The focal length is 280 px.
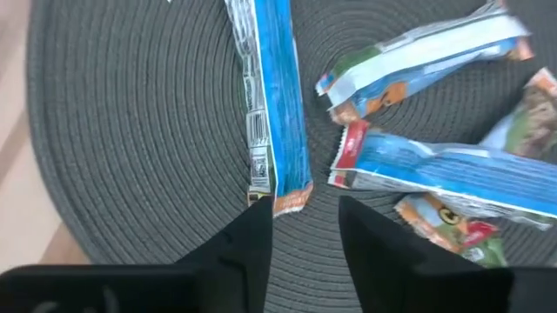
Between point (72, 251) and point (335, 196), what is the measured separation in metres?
0.157

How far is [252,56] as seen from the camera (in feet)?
0.502

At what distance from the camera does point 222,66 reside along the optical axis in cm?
16.7

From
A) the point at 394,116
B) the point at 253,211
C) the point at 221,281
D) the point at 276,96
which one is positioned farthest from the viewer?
the point at 394,116

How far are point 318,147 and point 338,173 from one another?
0.020m

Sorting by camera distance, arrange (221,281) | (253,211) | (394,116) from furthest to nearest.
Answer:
(394,116), (253,211), (221,281)

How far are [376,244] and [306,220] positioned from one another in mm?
105

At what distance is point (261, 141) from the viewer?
0.153m

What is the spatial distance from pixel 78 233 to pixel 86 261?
17 mm

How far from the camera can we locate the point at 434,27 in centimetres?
16.0

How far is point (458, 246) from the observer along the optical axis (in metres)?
0.169

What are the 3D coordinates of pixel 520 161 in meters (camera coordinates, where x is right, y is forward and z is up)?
(0.132, 0.154, -0.002)

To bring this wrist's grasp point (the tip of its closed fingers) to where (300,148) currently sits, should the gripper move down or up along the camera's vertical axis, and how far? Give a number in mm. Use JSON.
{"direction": "up", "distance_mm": 24}

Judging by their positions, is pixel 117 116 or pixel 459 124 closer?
pixel 117 116

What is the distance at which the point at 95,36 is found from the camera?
0.517ft

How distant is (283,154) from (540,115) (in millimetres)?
162

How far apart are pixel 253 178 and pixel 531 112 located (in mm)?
178

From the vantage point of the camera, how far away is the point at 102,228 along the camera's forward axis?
16.0 cm

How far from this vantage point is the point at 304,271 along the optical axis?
0.177 metres

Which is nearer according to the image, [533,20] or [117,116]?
[117,116]

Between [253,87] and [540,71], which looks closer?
[253,87]

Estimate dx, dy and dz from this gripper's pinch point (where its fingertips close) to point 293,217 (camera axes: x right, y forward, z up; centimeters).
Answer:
(-0.3, 6.6, -1.9)

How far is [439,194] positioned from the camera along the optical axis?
0.493ft

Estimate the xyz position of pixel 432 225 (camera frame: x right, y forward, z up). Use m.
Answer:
(0.092, 0.171, -0.042)

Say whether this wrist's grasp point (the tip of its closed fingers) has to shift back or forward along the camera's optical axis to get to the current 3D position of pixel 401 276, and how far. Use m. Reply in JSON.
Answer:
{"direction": "back", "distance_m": 0.048}

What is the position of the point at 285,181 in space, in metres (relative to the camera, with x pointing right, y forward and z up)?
(0.002, 0.154, -0.013)

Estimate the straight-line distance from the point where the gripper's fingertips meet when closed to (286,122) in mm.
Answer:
58
